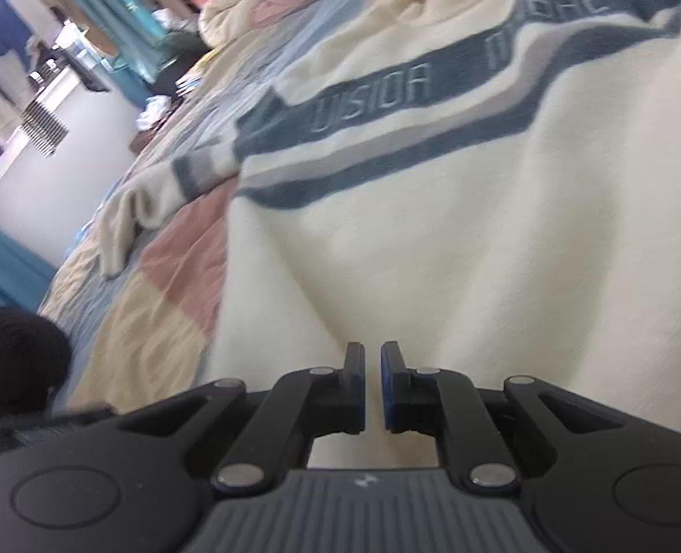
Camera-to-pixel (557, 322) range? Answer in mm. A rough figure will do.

164mm.

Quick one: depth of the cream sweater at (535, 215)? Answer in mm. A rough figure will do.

195mm.

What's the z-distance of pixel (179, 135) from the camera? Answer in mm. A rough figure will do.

773mm.

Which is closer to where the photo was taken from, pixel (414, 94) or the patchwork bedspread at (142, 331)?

Pixel (414, 94).

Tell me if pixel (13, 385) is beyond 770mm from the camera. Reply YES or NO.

NO.

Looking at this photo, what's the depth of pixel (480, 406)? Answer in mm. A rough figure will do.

79mm.

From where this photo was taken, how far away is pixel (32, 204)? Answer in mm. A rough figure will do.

1926mm.

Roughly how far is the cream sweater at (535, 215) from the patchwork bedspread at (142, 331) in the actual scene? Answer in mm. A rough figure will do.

373mm.

